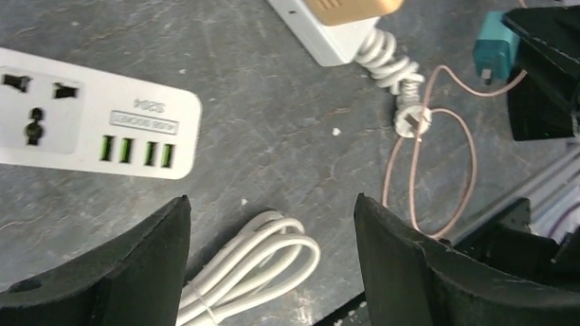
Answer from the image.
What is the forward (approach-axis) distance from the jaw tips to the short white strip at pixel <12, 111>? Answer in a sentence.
The remaining forward travel before the fingers are even with the short white strip at pixel <12, 111> is 4.5 centimetres.

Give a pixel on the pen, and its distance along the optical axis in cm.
There isn't a pen in this view.

